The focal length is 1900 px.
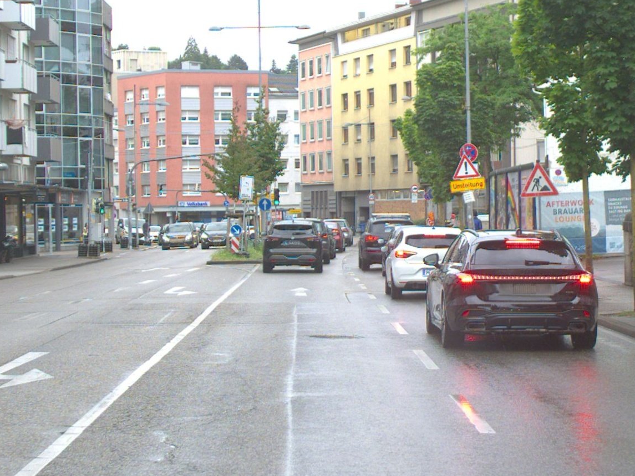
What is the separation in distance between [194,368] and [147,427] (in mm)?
5798

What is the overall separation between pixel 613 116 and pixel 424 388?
11.3 m

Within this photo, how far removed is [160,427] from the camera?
14.5 m

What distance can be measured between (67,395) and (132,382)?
4.55 feet

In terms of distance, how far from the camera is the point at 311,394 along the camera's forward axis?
17359 millimetres

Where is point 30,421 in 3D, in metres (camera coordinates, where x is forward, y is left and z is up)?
(14.89, 2.25, -1.43)

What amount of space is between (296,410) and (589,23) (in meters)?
14.9

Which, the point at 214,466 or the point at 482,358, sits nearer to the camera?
the point at 214,466

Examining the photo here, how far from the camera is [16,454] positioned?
1279 cm

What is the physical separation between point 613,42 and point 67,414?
51.6ft

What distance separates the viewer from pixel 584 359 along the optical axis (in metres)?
22.0

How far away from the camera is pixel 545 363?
21280 millimetres

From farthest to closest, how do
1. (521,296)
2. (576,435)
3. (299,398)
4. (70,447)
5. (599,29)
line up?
(599,29), (521,296), (299,398), (576,435), (70,447)

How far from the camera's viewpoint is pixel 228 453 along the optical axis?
12953 millimetres

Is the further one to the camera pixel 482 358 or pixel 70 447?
pixel 482 358

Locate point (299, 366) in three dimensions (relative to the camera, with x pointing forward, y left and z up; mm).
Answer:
(20675, 198, -1394)

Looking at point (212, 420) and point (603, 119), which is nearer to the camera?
point (212, 420)

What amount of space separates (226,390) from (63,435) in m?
4.07

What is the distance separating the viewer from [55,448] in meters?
13.0

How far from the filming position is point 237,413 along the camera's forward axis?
1554 cm

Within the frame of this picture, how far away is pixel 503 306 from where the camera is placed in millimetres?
22184

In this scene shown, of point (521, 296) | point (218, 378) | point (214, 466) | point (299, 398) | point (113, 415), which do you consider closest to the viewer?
point (214, 466)

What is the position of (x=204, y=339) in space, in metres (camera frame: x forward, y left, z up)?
(25.26, 1.51, -1.34)
